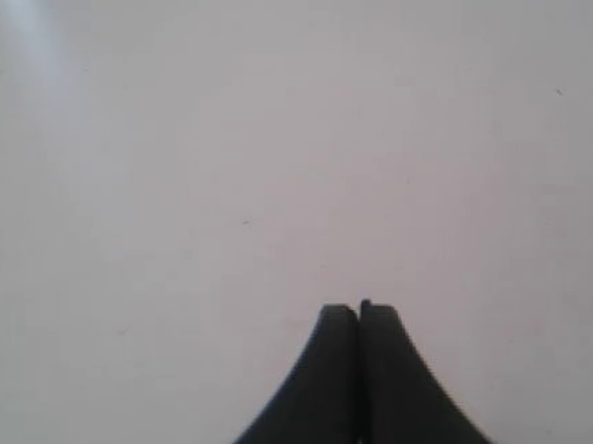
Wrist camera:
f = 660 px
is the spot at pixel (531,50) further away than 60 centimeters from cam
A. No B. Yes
A

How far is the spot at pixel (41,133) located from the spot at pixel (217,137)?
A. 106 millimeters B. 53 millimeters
A

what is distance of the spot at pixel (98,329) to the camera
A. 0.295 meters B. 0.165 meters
A

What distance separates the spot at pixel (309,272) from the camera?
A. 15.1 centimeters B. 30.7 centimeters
B

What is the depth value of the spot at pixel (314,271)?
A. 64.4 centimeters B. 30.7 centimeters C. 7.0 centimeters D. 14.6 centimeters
B

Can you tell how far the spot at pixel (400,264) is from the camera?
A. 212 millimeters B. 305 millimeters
B

